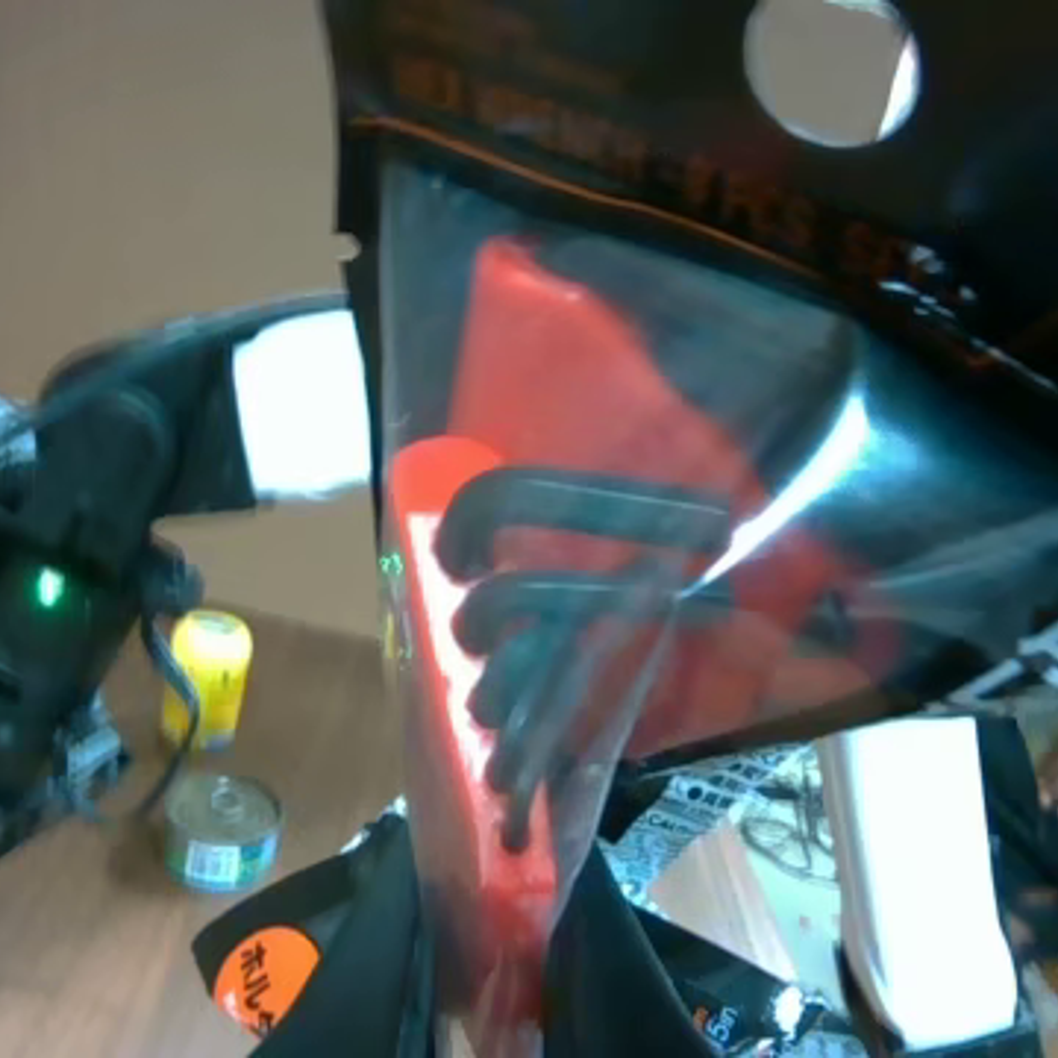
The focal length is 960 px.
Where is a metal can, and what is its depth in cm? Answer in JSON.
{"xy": [221, 809], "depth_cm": 59.8}
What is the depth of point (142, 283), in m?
0.847
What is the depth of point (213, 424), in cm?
29.9
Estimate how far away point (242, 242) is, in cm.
82.9
